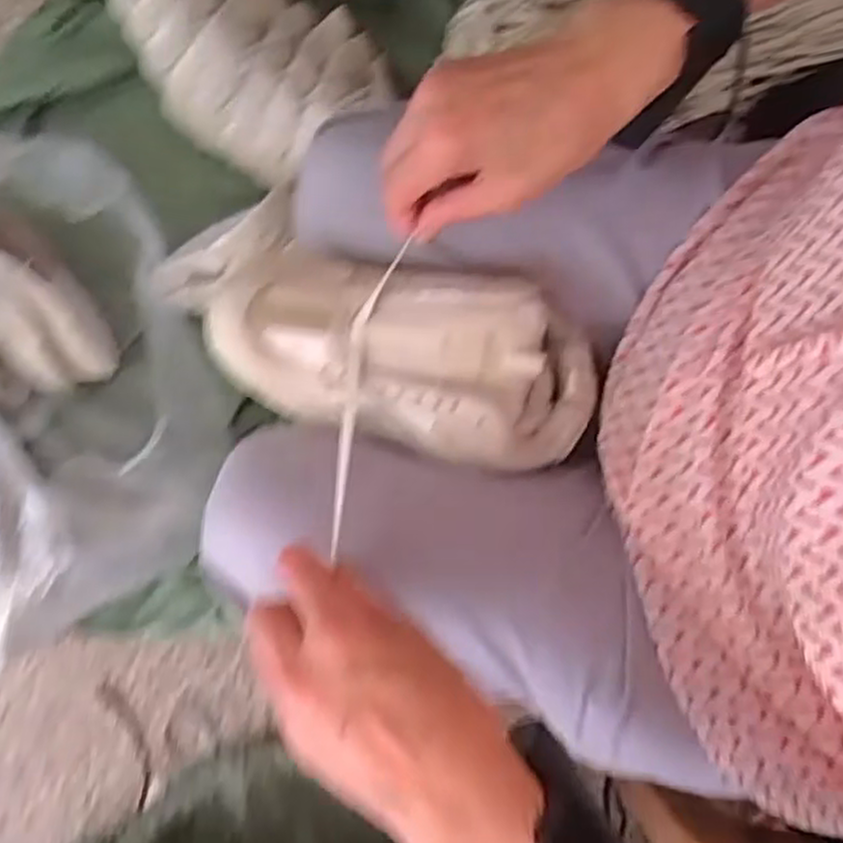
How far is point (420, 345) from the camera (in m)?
0.420
